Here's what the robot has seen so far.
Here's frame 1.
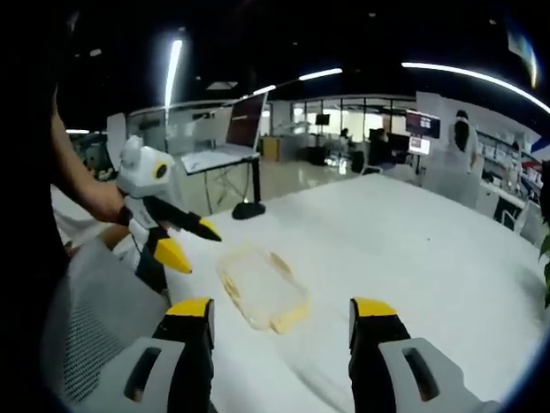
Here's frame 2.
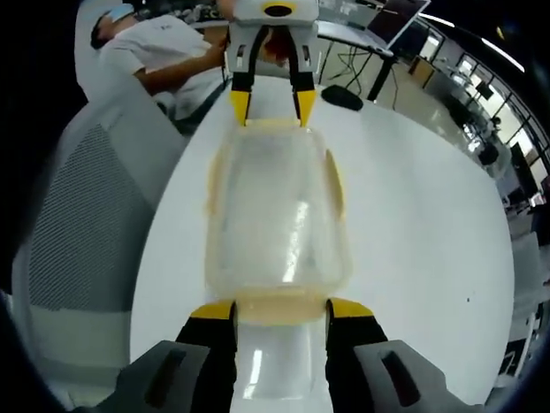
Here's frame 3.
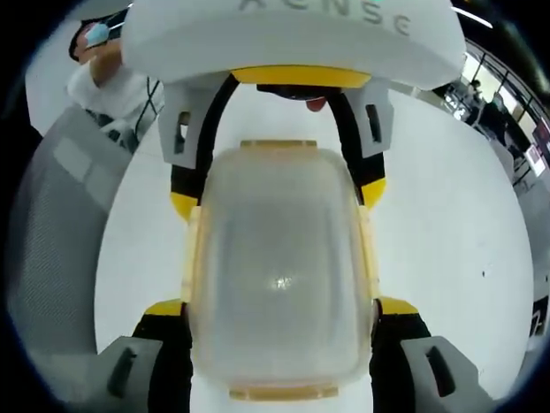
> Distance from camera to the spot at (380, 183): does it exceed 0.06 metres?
yep
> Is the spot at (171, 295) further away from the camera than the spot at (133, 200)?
nope
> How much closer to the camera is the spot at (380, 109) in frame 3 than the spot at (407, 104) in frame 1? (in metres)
3.51 metres
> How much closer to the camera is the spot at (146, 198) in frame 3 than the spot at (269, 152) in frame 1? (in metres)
4.58 metres
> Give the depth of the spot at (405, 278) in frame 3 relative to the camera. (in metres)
0.16 metres
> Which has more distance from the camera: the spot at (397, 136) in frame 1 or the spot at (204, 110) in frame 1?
the spot at (204, 110) in frame 1
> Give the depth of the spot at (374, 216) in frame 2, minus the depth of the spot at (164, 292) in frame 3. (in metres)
0.10 metres
